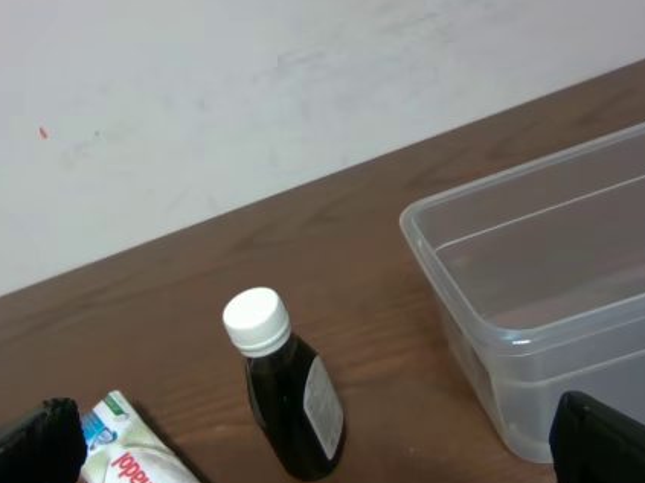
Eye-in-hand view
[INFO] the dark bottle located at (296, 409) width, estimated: 43mm
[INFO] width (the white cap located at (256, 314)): 28mm
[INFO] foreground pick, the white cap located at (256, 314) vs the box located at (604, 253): the white cap
